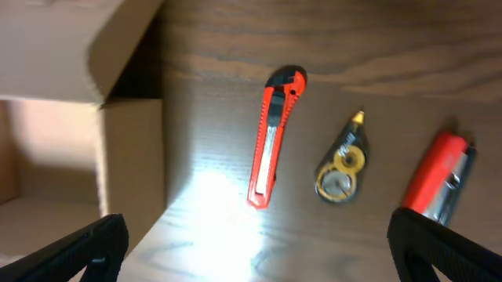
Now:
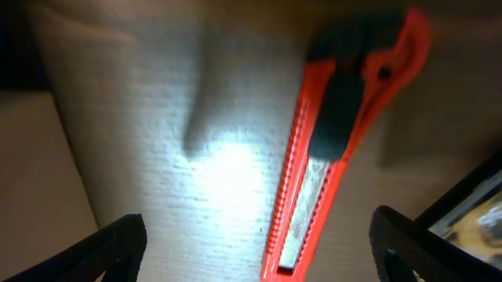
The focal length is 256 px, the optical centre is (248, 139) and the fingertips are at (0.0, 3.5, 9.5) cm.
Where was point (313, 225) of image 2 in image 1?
[271, 163]
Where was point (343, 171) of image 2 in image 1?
[282, 132]
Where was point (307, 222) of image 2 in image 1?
[268, 161]
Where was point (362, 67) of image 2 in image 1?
[283, 89]
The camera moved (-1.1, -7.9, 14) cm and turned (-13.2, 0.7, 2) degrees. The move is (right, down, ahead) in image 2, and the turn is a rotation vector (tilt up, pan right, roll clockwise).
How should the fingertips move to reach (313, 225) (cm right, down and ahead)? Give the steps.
Match in image 1: (271, 163)
Lens distortion: small
With the camera's turn undone = (271, 163) rotated by (13.2, -0.7, -2) degrees = (268, 103)
Disparity in y = 103 − 225 = -122 px
Pixels from centre = 103 − 139 = -36 px
Depth = (focal length × move down − pixels from centre × move ahead) / disparity = (256 × (-7.9) − (-36) × 14) / (-122) = (-2022.4 − (-504)) / (-122) = -1518.4 / (-122) = 12.4 cm
Right of the camera = (x − centre x) × depth / focal length = (313 − 248) × 12.4 / 256 = 3.1 cm
Down from the camera = (y − centre y) × depth / focal length = (225 − 139) × 12.4 / 256 = 4.2 cm
From the fingertips = (right, down, depth) − fingertips = (3.1, 4.2, 12.4) − (0.0, 3.5, 9.5) = (3.1, 0.7, 2.9) cm
Between the fingers? no
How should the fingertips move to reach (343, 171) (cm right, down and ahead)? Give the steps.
Match in image 1: (282, 132)
Lens distortion: small
With the camera's turn undone = (282, 132) rotated by (13.2, -0.7, -2) degrees = (279, 70)
Disparity in y = 70 − 171 = -101 px
Pixels from centre = 70 − 139 = -69 px
Depth = (focal length × move down − pixels from centre × move ahead) / disparity = (256 × (-7.9) − (-69) × 14) / (-101) = (-2022.4 − (-966)) / (-101) = -1056.4 / (-101) = 10.5 cm
Right of the camera = (x − centre x) × depth / focal length = (343 − 248) × 10.5 / 256 = 3.9 cm
Down from the camera = (y − centre y) × depth / focal length = (171 − 139) × 10.5 / 256 = 1.3 cm
From the fingertips = (right, down, depth) − fingertips = (3.9, 1.3, 10.5) − (0.0, 3.5, 9.5) = (3.9, -2.2, 1.0) cm
Between the fingers? no
